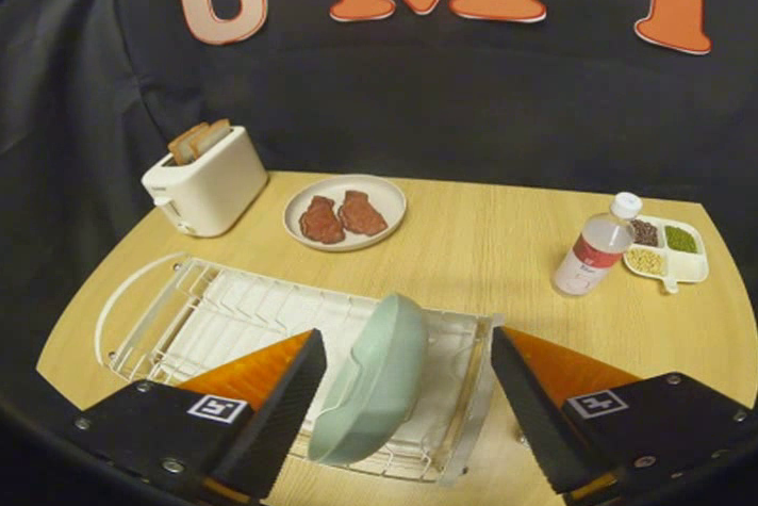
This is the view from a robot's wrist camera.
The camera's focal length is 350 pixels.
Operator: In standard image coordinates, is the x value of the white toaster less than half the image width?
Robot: yes
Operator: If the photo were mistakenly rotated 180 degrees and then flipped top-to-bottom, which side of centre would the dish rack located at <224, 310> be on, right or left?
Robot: right
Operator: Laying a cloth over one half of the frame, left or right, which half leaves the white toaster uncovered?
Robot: right
